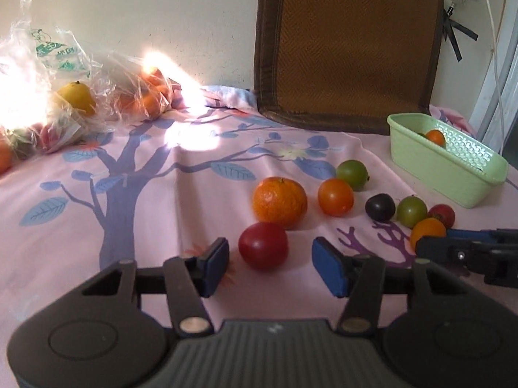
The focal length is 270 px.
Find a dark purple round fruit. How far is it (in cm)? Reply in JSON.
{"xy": [379, 206], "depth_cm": 21.4}
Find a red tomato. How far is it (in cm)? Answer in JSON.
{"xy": [263, 245], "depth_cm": 14.6}
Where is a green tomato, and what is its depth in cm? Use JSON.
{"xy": [352, 172], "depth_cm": 24.5}
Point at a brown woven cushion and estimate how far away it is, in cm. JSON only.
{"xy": [348, 22], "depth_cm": 38.7}
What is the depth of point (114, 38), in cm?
31.4
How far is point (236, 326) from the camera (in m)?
0.058
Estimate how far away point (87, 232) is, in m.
0.151
